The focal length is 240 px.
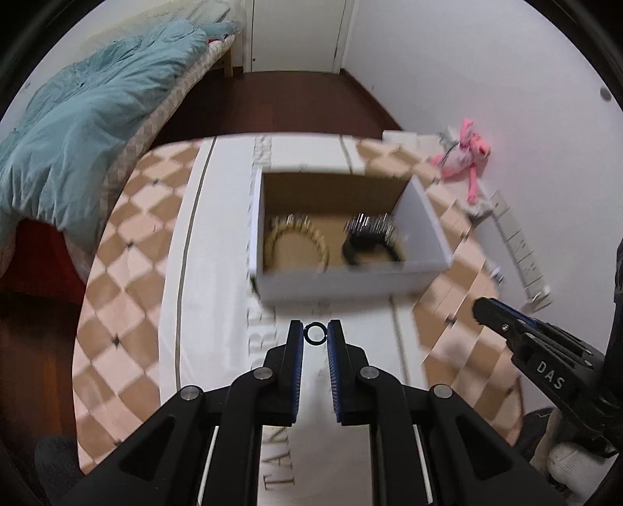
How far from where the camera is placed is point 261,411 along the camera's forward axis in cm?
6.0

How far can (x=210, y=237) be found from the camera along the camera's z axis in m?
0.262

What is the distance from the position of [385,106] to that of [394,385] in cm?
170.5

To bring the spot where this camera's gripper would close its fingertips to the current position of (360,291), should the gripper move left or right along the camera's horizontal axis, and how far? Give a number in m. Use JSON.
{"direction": "right", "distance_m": 0.047}

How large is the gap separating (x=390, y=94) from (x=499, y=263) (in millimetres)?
1211

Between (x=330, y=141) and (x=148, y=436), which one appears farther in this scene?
(x=330, y=141)

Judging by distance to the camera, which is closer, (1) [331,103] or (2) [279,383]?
(2) [279,383]

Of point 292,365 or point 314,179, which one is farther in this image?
point 314,179

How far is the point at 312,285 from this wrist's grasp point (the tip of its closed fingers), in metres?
0.072

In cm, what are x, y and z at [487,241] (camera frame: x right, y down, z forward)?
(67.3, -8.8, 74.1)

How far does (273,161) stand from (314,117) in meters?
1.169

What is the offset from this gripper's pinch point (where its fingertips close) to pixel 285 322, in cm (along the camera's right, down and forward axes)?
(-2.6, 2.2, 9.6)

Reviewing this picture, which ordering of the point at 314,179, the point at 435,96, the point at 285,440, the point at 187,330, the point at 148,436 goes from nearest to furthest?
the point at 148,436, the point at 285,440, the point at 187,330, the point at 314,179, the point at 435,96

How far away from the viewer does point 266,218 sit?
0.913 feet

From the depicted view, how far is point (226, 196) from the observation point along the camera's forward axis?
29.4 cm

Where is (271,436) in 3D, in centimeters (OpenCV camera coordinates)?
(-3.7, 15.4, 17.2)

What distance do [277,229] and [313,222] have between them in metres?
0.046

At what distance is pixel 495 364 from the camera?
22.2cm

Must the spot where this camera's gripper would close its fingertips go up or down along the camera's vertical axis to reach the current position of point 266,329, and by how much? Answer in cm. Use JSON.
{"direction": "down", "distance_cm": 2.7}

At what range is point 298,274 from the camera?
177mm

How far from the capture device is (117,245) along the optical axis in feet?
0.778

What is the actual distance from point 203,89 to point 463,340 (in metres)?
2.177

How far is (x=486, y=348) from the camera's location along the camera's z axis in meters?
0.232

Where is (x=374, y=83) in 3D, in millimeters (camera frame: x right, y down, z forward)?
(449, -1324, 1330)

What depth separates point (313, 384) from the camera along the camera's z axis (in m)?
0.201

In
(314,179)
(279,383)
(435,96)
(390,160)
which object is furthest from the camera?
(435,96)

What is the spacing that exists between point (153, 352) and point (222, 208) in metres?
0.191
